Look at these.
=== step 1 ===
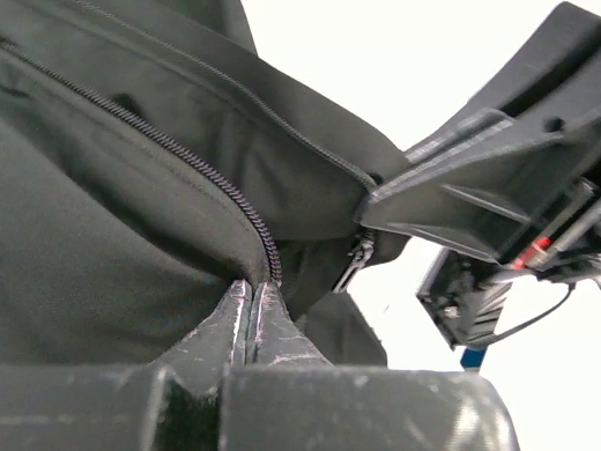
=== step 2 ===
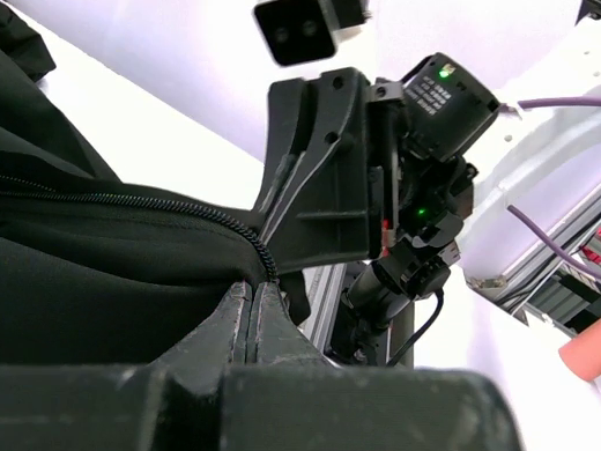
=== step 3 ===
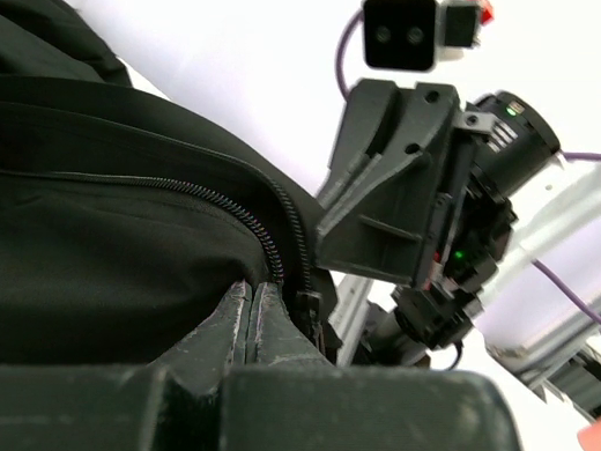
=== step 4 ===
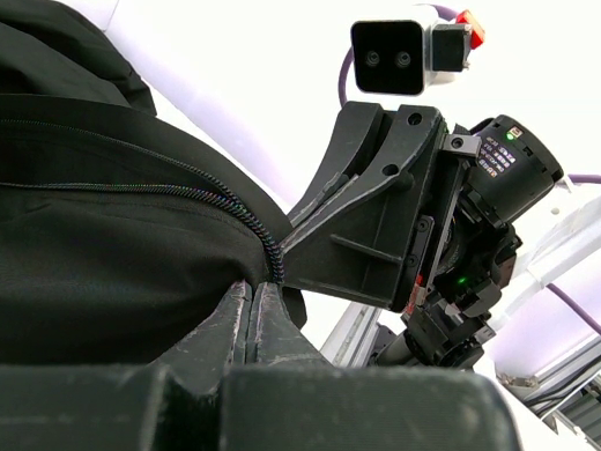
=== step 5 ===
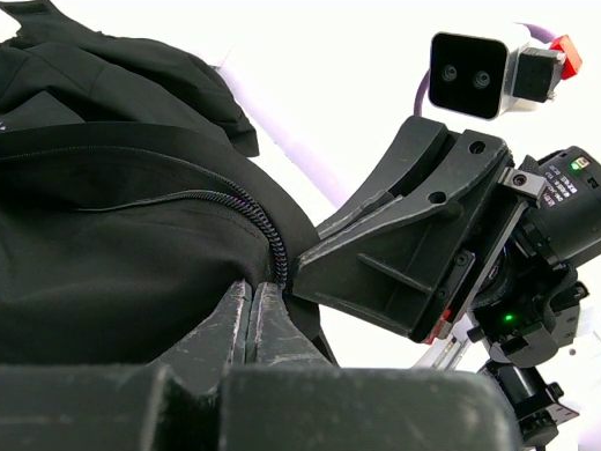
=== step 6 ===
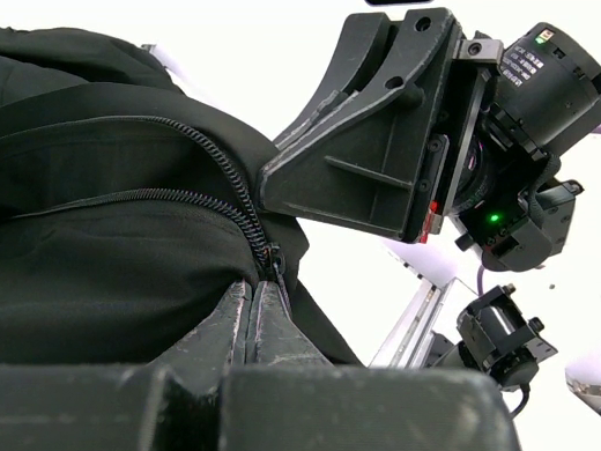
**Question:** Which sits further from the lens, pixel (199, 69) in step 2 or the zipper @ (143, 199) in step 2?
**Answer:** pixel (199, 69) in step 2

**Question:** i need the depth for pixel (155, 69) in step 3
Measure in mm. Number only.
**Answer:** 847

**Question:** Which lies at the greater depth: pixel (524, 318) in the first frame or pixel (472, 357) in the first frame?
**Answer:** pixel (524, 318) in the first frame

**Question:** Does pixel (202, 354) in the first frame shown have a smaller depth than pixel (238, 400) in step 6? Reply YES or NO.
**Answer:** NO.

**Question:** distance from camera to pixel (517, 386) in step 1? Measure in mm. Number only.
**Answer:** 482

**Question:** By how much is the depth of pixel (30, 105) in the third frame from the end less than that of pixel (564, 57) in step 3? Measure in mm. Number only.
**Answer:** 505

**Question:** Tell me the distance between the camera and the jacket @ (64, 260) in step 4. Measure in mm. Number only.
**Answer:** 155

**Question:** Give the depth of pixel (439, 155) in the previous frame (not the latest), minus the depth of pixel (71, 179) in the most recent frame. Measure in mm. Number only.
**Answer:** 36

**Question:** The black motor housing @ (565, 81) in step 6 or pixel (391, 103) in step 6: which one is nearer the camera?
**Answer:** pixel (391, 103) in step 6

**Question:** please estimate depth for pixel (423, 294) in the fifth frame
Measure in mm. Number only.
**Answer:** 211

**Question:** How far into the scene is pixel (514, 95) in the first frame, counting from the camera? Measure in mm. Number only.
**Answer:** 186

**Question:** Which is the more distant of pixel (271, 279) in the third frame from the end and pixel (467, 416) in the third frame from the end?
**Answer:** pixel (271, 279) in the third frame from the end

